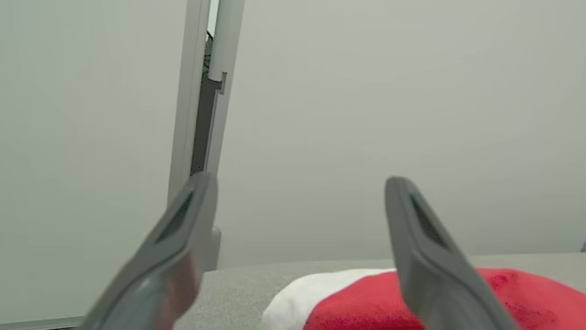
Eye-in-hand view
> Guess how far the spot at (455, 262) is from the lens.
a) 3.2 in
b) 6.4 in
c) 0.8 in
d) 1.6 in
a) 3.2 in
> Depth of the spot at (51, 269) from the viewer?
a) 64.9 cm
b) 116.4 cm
a) 64.9 cm
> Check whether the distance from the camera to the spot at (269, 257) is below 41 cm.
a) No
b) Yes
a) No
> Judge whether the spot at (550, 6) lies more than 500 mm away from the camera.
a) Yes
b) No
a) Yes
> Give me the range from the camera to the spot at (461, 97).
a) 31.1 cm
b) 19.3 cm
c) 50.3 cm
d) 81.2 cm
d) 81.2 cm
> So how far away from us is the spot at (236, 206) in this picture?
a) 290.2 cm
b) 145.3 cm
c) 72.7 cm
c) 72.7 cm
